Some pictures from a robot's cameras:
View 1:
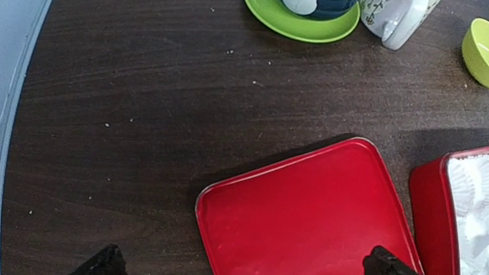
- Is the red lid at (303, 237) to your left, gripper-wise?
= no
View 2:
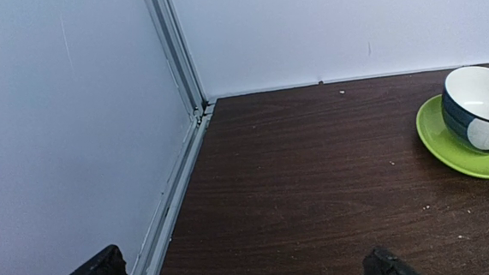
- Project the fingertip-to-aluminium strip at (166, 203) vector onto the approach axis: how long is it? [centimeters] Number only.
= 19.0
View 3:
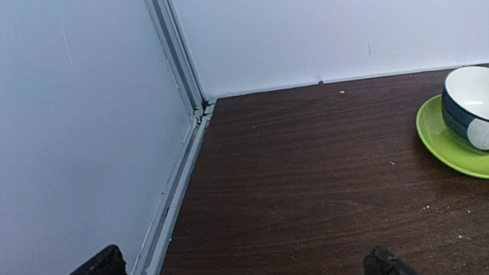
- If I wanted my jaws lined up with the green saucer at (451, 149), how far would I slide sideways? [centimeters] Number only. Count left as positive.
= -22.3
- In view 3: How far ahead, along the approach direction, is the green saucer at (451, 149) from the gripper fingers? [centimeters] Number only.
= 15.7
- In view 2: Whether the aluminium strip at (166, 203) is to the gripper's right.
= no
